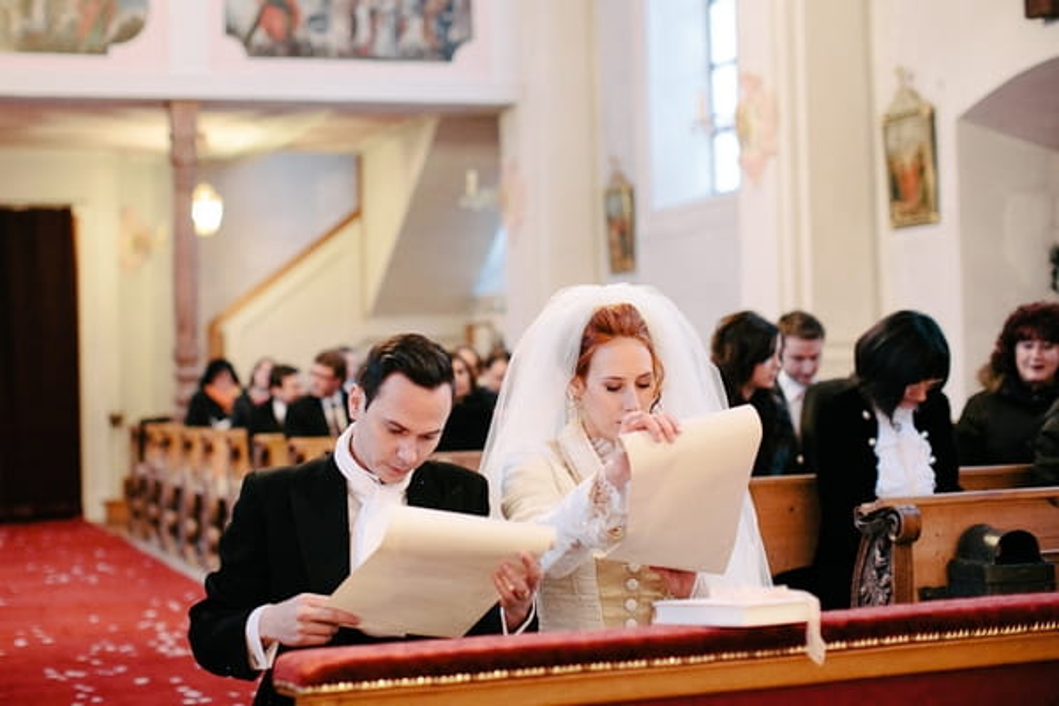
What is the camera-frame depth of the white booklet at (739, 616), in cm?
285.0
